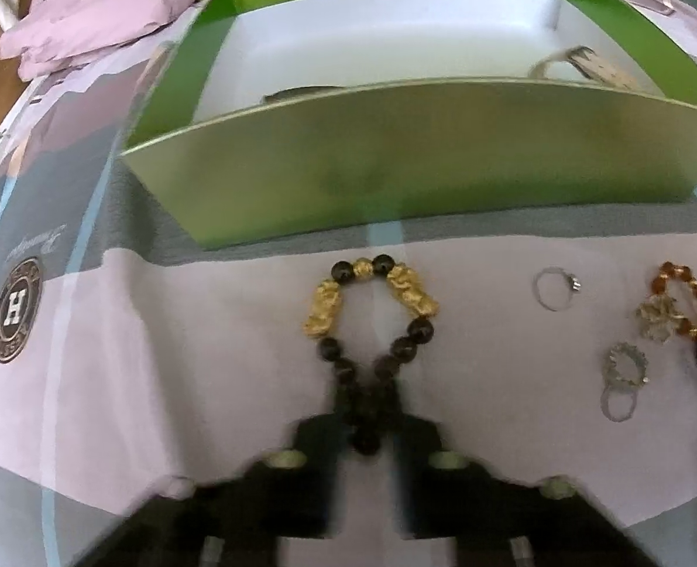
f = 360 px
### what is distance of the point at [628, 218] to the camera
(Unit: cm) Digits only.
14.1

### Which of these two is further from the camera: the point at [335, 308], the point at [522, 533]?
point at [335, 308]

### Need depth of the point at [455, 400] from the camera. (Unit: cm) Digits only.
12.3

### The point at [337, 75] is how far from the camera? (Unit: cm) Digits only.
21.2

### How far away does the point at [161, 79] sit from the point where this was shot? (Unit: cm) Digits only.
12.5

